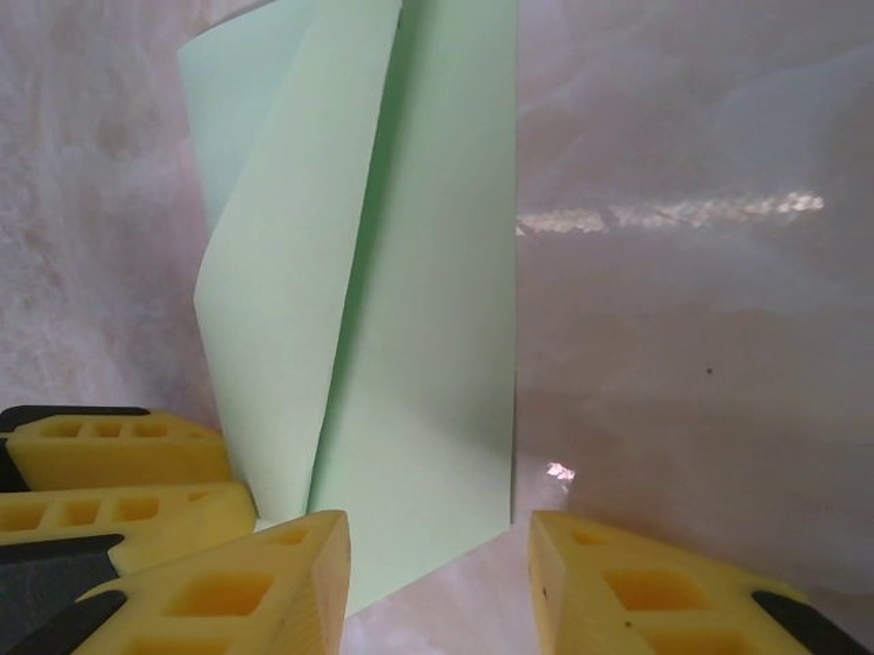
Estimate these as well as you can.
How distant is the paper at [411, 423] from the gripper fingertips? (in cm)
Roughly 2.8 cm
